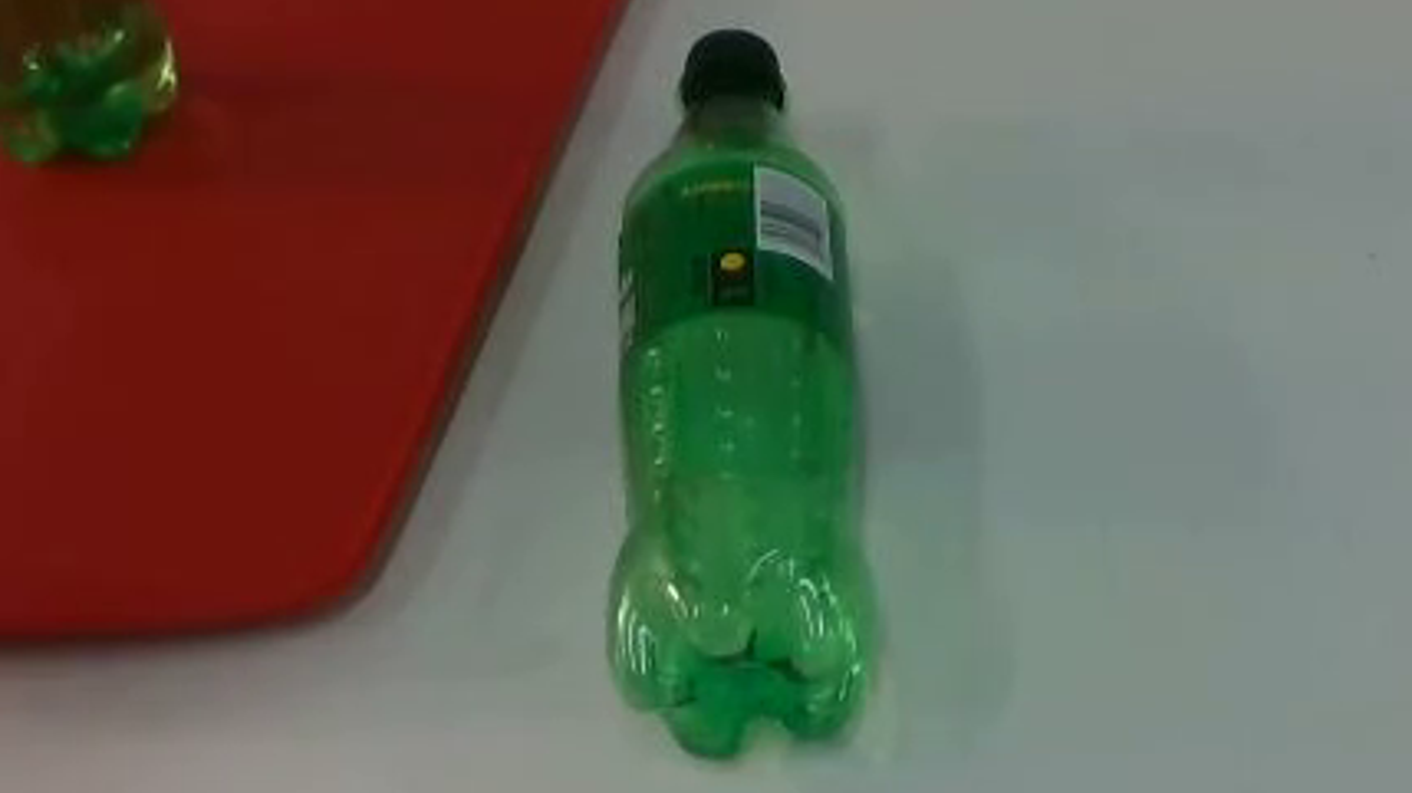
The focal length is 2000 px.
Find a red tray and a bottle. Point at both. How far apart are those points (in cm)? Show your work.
Red tray: pixel (192, 353), depth ≈ 57.3 cm
Bottle: pixel (742, 610), depth ≈ 46.5 cm
Offset across the image ≈ 18.2 cm
Depth offset = 57.3 - 46.5 = 10.8 cm
Distance = sqrt(offset across the image^2 + depth offset^2) = sqrt(18.2^2 + 10.8^2) = 21.2 cm
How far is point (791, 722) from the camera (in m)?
0.47
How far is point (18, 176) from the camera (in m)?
0.63
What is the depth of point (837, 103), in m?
0.64
